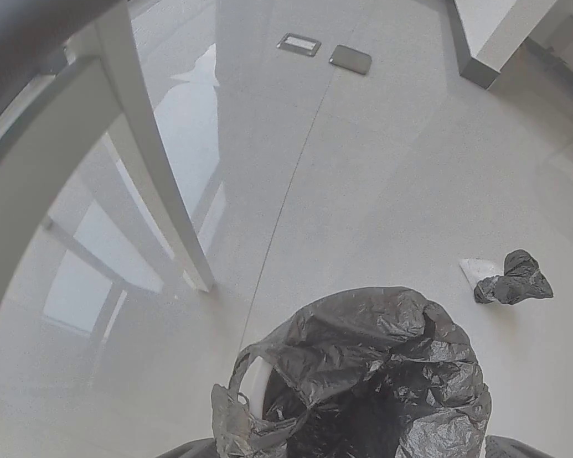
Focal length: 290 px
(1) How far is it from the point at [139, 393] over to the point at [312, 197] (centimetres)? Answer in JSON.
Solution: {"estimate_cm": 46.9}
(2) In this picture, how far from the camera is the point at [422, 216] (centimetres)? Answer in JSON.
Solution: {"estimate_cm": 60.4}
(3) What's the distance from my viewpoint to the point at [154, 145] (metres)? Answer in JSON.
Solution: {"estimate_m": 0.214}
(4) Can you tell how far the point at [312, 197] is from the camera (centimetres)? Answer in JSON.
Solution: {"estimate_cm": 58.8}
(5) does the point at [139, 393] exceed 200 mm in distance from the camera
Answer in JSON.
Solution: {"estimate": true}
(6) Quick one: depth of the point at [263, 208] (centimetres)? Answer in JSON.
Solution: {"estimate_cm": 56.2}
